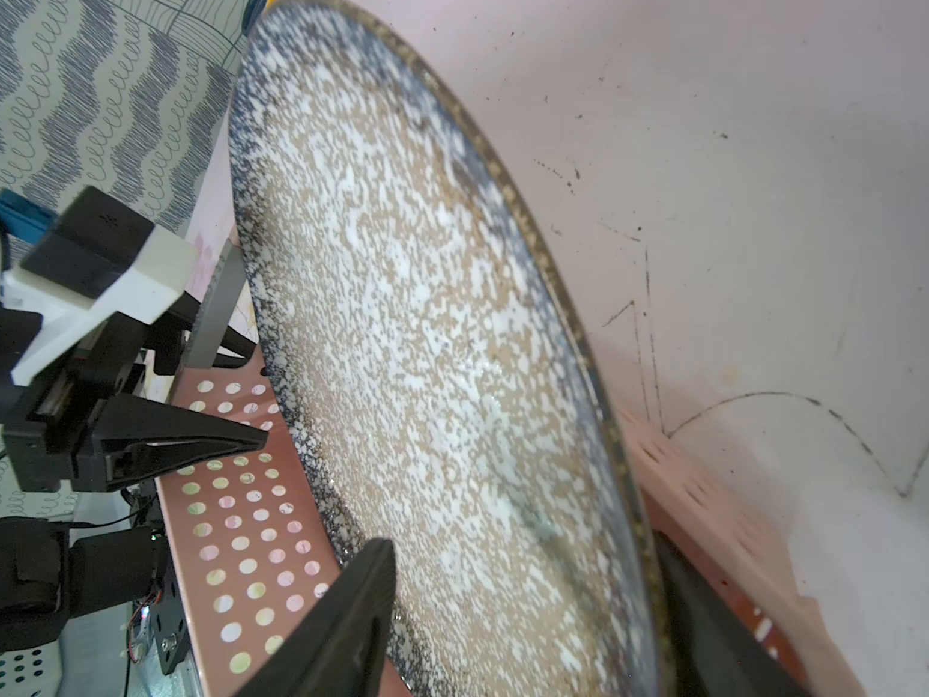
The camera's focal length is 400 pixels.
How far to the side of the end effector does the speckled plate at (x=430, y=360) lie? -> 27 mm to the left, approximately.
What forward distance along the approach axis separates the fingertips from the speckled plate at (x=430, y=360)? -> Close to 48 mm.
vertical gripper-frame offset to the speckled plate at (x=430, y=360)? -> Looks like 23 mm up.
